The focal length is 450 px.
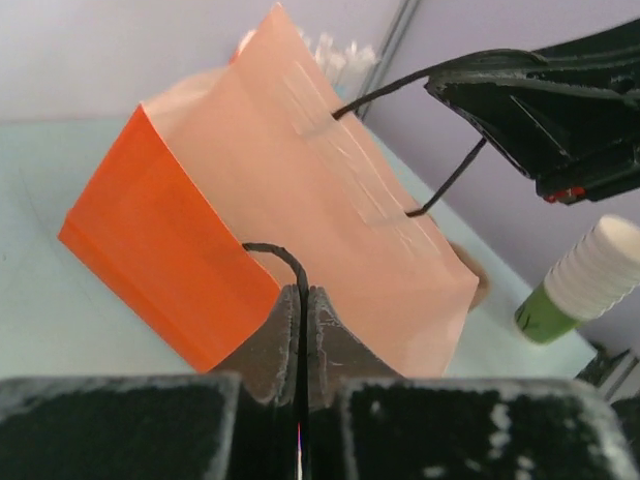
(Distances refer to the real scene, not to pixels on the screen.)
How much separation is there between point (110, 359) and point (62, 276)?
0.116 m

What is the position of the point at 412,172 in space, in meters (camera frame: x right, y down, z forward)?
(0.191, -0.141, 0.929)

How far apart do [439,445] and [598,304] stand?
0.663 meters

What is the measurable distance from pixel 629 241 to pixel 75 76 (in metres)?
0.776

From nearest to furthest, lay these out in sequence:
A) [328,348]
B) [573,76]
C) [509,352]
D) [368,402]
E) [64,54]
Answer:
[368,402] < [328,348] < [573,76] < [64,54] < [509,352]

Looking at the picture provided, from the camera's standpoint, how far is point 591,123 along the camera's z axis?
0.683 feet

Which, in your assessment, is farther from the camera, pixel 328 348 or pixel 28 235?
pixel 28 235

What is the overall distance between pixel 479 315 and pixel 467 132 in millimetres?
393

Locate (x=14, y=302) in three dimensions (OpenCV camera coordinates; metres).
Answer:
(-0.314, 0.064, 0.446)

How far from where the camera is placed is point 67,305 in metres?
0.464

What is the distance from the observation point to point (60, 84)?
24.36 inches

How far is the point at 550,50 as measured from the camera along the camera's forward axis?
20.4 cm

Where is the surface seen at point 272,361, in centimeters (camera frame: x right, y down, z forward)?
(-0.9, 2.3, 8.4)

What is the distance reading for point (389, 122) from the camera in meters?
1.029

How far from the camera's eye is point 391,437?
31 mm

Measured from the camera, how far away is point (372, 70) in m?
1.001

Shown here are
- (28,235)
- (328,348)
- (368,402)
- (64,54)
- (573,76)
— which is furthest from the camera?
(64,54)

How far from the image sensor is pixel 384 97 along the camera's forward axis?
1.025 meters

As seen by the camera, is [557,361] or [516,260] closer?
[557,361]

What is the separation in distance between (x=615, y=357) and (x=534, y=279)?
18.4 centimetres

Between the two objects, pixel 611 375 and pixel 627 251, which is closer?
pixel 627 251

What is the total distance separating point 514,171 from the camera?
841 mm

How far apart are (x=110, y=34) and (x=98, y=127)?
0.138 metres
